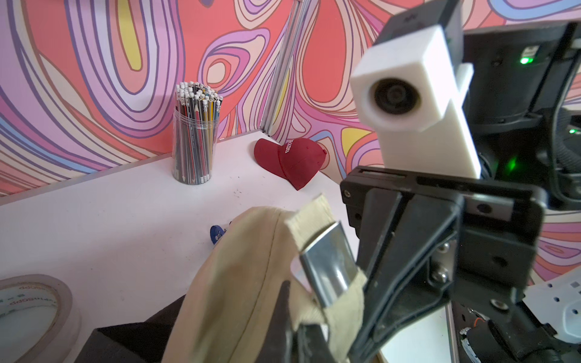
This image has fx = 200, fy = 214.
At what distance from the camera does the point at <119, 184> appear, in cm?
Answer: 40.0 centimetres.
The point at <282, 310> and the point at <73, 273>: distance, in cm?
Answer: 35.9 centimetres.
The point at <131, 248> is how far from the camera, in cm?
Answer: 32.2 centimetres.
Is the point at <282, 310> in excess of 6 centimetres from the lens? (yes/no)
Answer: Yes.
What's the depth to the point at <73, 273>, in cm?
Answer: 27.3 centimetres.
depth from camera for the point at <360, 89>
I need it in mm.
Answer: 89 millimetres.
